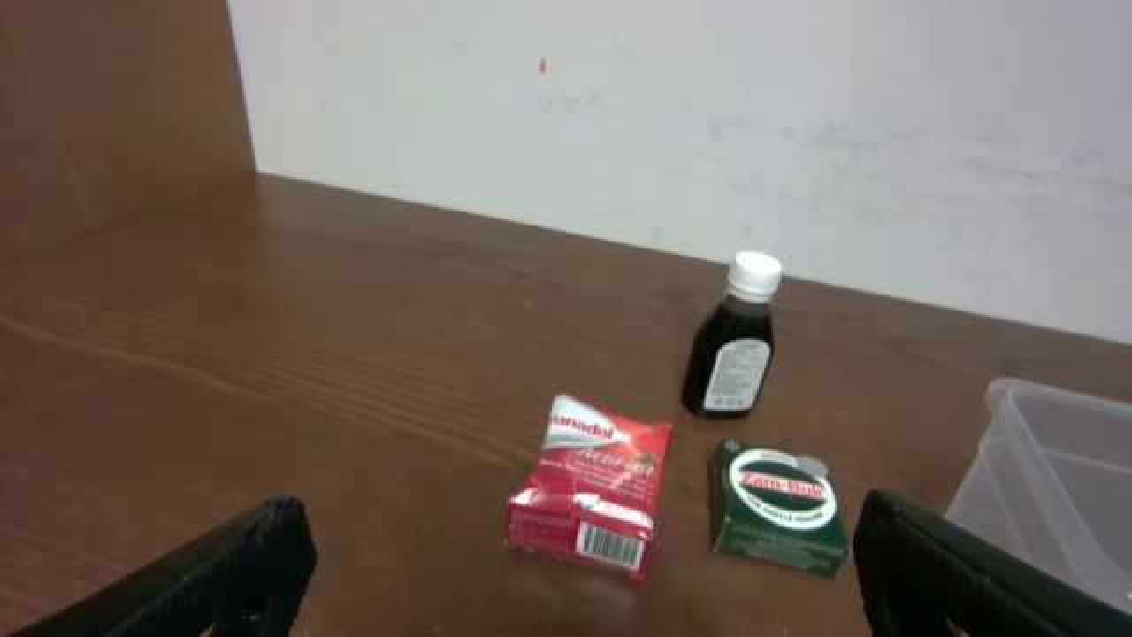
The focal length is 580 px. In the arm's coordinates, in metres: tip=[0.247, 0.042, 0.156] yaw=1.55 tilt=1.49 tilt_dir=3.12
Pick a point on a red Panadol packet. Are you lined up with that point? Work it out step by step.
Red Panadol packet: at (584, 503)
Where the gripper would land if lowered straight down: below the picture
Error right in the picture: about 0.022 m
Error up in the picture: about 0.121 m
Picture right, in the arm's axes = (cos(yaw), sin(yaw)) = (cos(1.55), sin(1.55)) = (0.021, 1.000)
Picture up, in the arm's axes = (-sin(yaw), cos(yaw)) = (-1.000, 0.021)
Move = error right * picture right + error up * picture up = 0.022 * (0.021, 1.000) + 0.121 * (-1.000, 0.021) = (-0.121, 0.025) m
Target = tip + move = (0.247, 0.042) + (-0.121, 0.025) = (0.126, 0.067) m
Length of the move = sqrt((-0.121)^2 + 0.025^2) = 0.124 m
Lined up (within 0.02 m)? 0.124 >= 0.02, so no
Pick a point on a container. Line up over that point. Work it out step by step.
Container: at (1044, 498)
Where the gripper would land if lowered straight down: below the picture
Error right in the picture: about 0.190 m
Error up in the picture: about 0.088 m
Picture right, in the arm's axes = (cos(yaw), sin(yaw)) = (cos(1.55), sin(1.55)) = (0.021, 1.000)
Picture up, in the arm's axes = (-sin(yaw), cos(yaw)) = (-1.000, 0.021)
Move = error right * picture right + error up * picture up = 0.190 * (0.021, 1.000) + 0.088 * (-1.000, 0.021) = (-0.084, 0.192) m
Target = tip + move = (0.247, 0.042) + (-0.084, 0.192) = (0.163, 0.234) m
Length of the move = sqrt((-0.084)^2 + 0.192^2) = 0.210 m
Lined up already (within 0.02 m)? 0.210 >= 0.02, so no
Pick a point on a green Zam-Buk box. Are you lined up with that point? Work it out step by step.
Green Zam-Buk box: at (775, 515)
Where the gripper would land if lowered straight down: below the picture
Error right in the picture: about 0.120 m
Error up in the picture: about 0.132 m
Picture right, in the arm's axes = (cos(yaw), sin(yaw)) = (cos(1.55), sin(1.55)) = (0.021, 1.000)
Picture up, in the arm's axes = (-sin(yaw), cos(yaw)) = (-1.000, 0.021)
Move = error right * picture right + error up * picture up = 0.120 * (0.021, 1.000) + 0.132 * (-1.000, 0.021) = (-0.129, 0.123) m
Target = tip + move = (0.247, 0.042) + (-0.129, 0.123) = (0.118, 0.165) m
Length of the move = sqrt((-0.129)^2 + 0.123^2) = 0.178 m
Lined up (within 0.02 m)? 0.178 >= 0.02, so no
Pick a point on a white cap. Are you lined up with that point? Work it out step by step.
White cap: at (756, 268)
Where the gripper would land if lowered straight down: below the picture
Error right in the picture: about 0.115 m
Error up in the picture: about 0.240 m
Picture right, in the arm's axes = (cos(yaw), sin(yaw)) = (cos(1.55), sin(1.55)) = (0.021, 1.000)
Picture up, in the arm's axes = (-sin(yaw), cos(yaw)) = (-1.000, 0.021)
Move = error right * picture right + error up * picture up = 0.115 * (0.021, 1.000) + 0.240 * (-1.000, 0.021) = (-0.238, 0.120) m
Target = tip + move = (0.247, 0.042) + (-0.238, 0.120) = (0.009, 0.162) m
Length of the move = sqrt((-0.238)^2 + 0.120^2) = 0.267 m
Lined up (within 0.02 m)? 0.267 >= 0.02, so no
